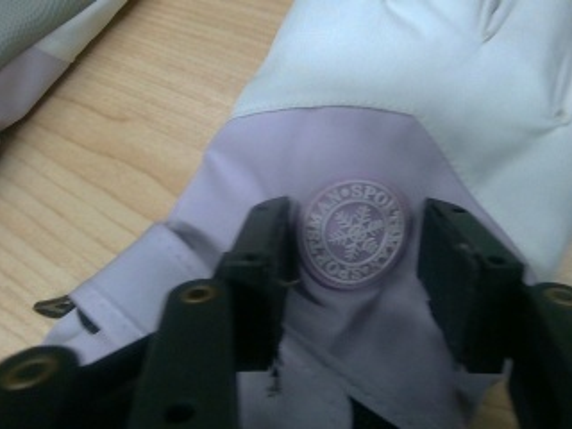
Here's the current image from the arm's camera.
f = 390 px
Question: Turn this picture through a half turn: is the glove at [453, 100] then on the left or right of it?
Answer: left

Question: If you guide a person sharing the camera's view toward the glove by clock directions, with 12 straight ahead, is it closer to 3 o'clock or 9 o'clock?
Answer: 3 o'clock

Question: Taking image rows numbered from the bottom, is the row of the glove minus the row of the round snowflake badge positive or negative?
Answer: positive

